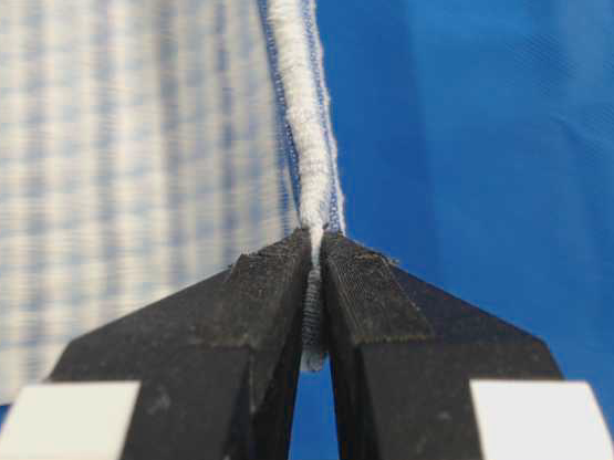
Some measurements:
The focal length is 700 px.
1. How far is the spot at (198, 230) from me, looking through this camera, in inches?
8.8 in
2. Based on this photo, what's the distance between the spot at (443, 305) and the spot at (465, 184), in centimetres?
11.2 cm
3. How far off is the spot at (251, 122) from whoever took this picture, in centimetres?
22.6 cm
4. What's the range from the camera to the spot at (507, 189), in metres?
0.210 m
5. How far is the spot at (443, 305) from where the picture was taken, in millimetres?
107 mm
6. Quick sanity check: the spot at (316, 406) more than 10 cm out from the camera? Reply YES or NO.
YES
